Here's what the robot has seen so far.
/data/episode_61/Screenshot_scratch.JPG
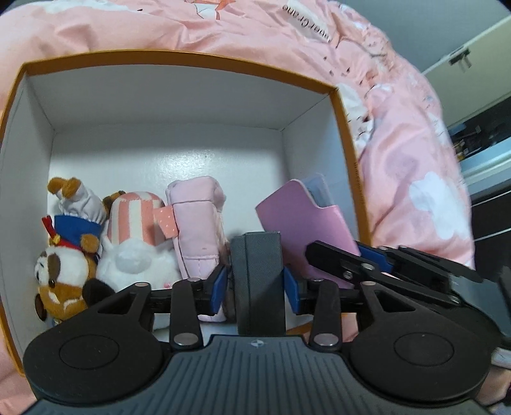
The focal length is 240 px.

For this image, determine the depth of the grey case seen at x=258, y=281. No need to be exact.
around 5 inches

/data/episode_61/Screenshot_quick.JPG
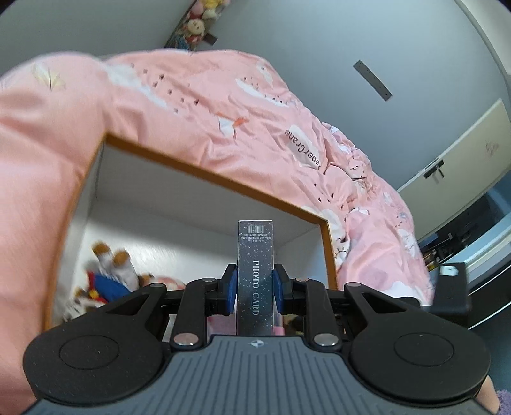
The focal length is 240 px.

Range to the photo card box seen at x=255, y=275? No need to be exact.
around 6 inches

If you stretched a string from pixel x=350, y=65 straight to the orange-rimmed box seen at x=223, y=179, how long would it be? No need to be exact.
around 80 inches

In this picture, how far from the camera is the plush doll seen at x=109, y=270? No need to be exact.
around 7 inches

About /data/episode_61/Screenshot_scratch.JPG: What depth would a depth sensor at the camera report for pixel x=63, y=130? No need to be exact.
around 7 inches

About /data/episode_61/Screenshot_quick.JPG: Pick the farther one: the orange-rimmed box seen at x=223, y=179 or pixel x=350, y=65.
pixel x=350, y=65

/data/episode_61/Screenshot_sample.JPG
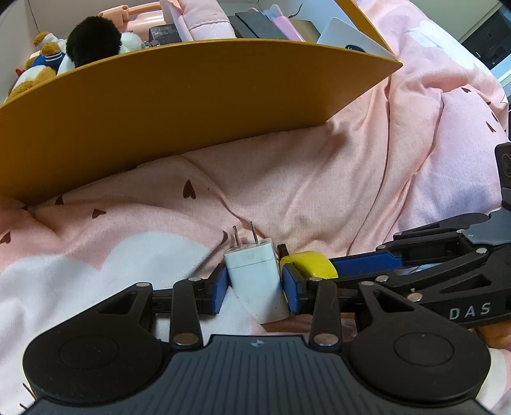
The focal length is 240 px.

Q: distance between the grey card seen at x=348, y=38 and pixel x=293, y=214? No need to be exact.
around 6 inches

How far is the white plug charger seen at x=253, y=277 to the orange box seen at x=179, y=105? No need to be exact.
around 4 inches

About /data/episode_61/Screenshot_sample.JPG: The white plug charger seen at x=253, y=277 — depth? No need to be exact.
around 6 inches

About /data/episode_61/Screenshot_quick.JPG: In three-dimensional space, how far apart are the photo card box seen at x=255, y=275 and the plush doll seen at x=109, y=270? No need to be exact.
around 6 inches

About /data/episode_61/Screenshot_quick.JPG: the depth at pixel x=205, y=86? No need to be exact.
around 23 inches

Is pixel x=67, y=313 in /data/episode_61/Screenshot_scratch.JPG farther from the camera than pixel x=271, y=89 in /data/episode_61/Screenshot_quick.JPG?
no

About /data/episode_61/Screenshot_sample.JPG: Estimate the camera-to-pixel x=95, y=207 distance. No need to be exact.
around 5 inches

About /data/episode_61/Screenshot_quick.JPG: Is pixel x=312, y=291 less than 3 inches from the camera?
no

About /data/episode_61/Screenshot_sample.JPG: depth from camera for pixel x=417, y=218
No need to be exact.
around 7 inches

